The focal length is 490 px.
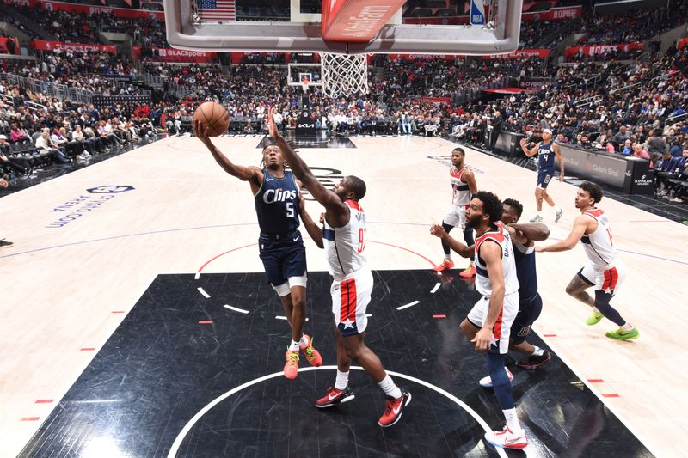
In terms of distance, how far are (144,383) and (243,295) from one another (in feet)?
6.12

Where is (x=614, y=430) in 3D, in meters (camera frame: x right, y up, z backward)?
(1.94, -1.45, -3.53)

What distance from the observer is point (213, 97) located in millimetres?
30266

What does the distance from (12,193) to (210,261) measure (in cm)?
684

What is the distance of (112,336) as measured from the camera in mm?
4824

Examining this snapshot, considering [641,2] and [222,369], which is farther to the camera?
[641,2]

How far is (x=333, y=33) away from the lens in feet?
21.1

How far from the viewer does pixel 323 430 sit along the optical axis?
3.50 m

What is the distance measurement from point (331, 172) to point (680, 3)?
86.0 ft

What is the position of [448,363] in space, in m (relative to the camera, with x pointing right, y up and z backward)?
(0.93, -1.20, -4.38)

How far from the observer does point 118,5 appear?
36.8 meters

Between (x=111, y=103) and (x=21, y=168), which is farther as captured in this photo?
(x=111, y=103)

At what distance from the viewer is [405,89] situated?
113 feet

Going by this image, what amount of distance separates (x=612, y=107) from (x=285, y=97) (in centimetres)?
1870

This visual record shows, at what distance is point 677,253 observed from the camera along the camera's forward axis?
7.46 m

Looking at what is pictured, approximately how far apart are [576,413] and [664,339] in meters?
1.85

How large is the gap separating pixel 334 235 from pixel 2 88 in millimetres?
21071

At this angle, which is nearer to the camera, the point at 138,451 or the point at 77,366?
the point at 138,451

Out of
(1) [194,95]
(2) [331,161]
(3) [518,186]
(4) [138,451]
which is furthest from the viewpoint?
(1) [194,95]

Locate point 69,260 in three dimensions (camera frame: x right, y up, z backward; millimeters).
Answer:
(-3867, -448, -6930)

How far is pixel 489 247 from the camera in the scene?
3148 mm

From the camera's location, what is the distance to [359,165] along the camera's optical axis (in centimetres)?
1545

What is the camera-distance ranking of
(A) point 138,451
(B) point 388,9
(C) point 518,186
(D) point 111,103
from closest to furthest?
1. (A) point 138,451
2. (B) point 388,9
3. (C) point 518,186
4. (D) point 111,103
